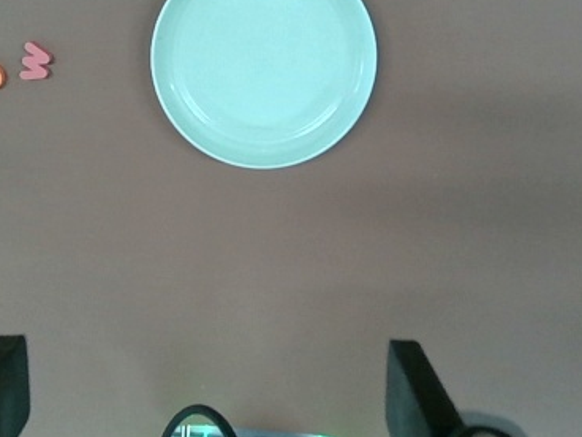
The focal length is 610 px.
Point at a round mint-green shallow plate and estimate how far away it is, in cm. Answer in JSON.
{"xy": [266, 40], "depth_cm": 55.5}
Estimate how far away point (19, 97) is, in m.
0.58
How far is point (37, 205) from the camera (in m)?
0.61
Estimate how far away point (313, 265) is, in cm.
62.9
